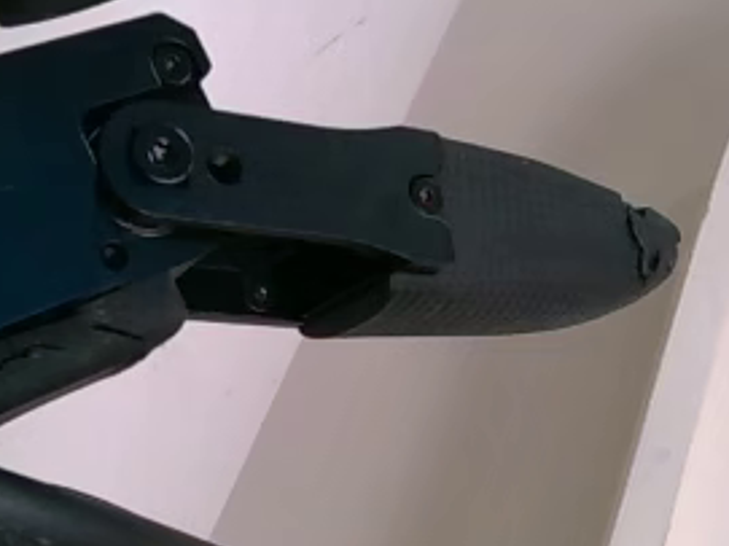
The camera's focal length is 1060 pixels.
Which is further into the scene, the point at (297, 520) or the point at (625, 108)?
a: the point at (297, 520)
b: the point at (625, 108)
b
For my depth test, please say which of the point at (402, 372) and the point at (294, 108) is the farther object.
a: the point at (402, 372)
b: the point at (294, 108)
a
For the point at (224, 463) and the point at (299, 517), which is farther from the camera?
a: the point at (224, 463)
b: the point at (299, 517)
b
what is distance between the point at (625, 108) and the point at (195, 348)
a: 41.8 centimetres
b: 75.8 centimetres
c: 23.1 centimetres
b
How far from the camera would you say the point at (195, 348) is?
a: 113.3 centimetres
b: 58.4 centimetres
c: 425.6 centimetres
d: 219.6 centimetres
b
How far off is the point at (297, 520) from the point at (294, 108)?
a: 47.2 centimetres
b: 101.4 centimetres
a
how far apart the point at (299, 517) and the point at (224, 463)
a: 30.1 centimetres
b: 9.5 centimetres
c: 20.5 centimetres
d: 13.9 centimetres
a
